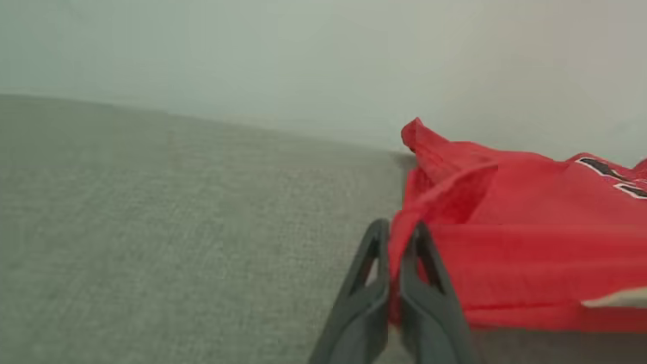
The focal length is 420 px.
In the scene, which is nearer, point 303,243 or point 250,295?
point 250,295

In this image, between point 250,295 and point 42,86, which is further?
point 42,86

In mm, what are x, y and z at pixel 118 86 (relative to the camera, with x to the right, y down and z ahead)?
(-201, -93, 448)

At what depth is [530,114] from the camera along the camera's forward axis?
42.7 centimetres

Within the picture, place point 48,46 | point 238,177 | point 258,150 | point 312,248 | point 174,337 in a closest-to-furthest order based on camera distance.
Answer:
point 174,337 → point 312,248 → point 238,177 → point 258,150 → point 48,46

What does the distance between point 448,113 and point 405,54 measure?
0.251ft

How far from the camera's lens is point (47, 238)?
18.3 centimetres

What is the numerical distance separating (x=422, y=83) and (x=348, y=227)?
25.7cm

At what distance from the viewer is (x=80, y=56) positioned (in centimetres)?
43.7

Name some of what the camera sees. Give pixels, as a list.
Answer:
- red garment (613, 262)

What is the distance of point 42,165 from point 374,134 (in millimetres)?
298

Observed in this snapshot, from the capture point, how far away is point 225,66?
16.97 inches

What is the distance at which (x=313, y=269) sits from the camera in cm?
18.0

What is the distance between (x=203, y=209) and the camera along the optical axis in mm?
212

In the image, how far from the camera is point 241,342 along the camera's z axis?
14.4cm

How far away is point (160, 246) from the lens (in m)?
0.184

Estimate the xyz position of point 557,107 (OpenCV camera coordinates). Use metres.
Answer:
(0.252, -0.082, 0.421)

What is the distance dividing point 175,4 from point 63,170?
0.235m
